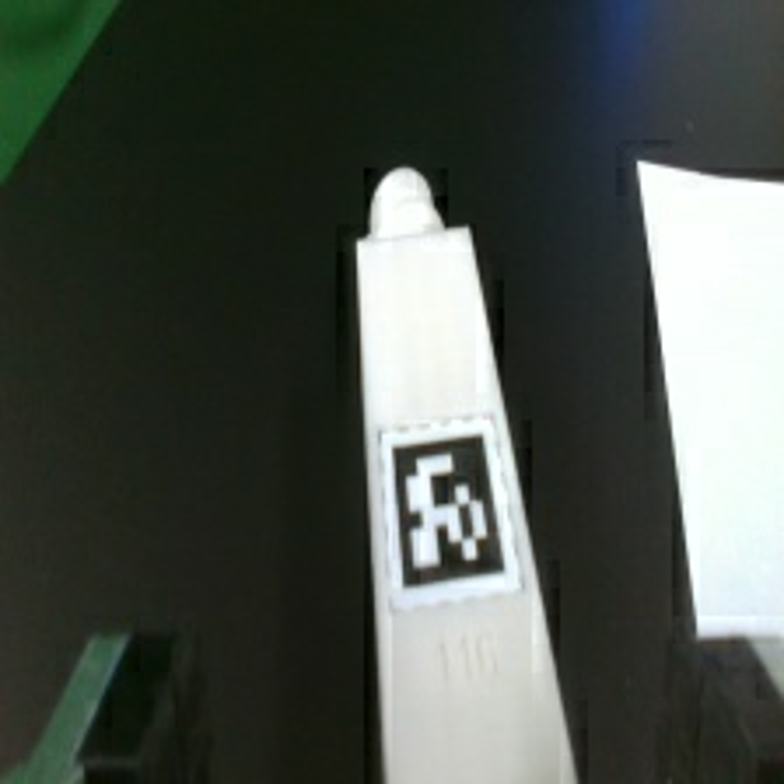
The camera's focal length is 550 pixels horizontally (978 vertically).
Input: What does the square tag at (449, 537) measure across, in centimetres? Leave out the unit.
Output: 2.3
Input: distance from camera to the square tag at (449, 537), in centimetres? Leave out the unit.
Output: 10.4
